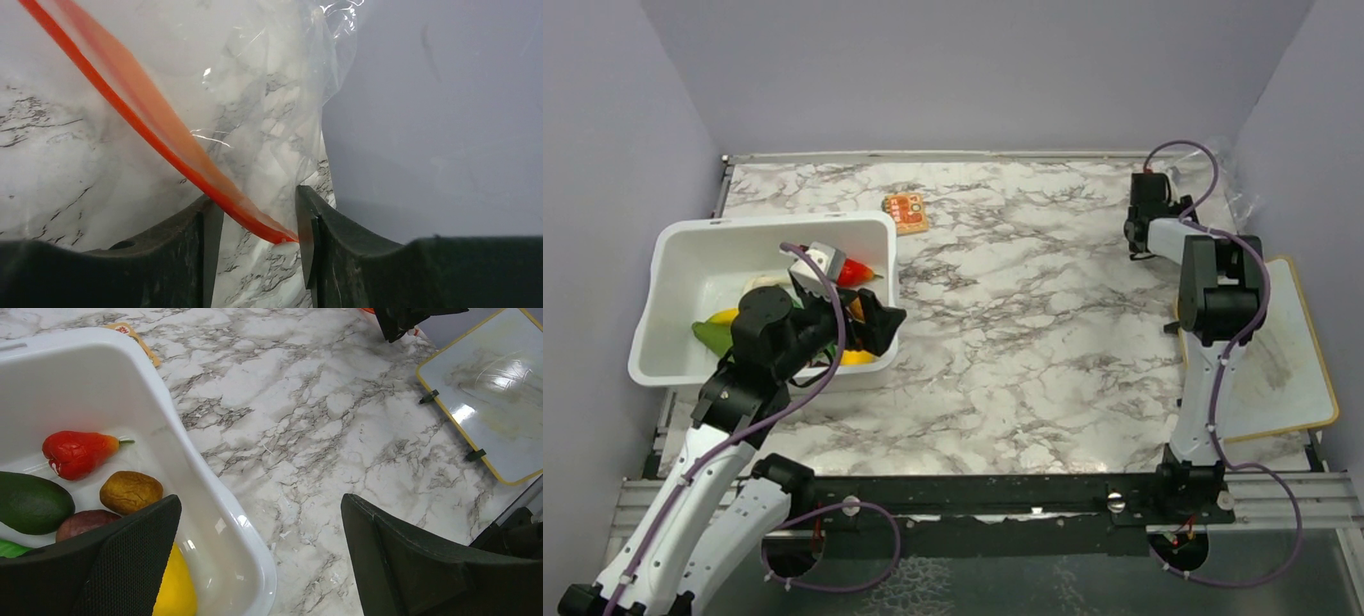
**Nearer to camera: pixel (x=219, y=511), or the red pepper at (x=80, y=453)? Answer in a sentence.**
Comparing pixel (x=219, y=511) and the red pepper at (x=80, y=453), the smaller distance from the camera belongs to pixel (x=219, y=511).

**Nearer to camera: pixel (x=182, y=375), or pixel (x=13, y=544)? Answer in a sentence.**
Comparing pixel (x=182, y=375) and pixel (x=13, y=544), the smaller distance from the camera belongs to pixel (x=13, y=544).

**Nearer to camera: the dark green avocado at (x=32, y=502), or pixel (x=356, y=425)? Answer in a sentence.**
Comparing the dark green avocado at (x=32, y=502) and pixel (x=356, y=425), the smaller distance from the camera belongs to the dark green avocado at (x=32, y=502).

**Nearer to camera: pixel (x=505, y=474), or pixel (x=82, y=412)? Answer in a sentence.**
Comparing pixel (x=505, y=474) and pixel (x=82, y=412), the smaller distance from the camera belongs to pixel (x=82, y=412).

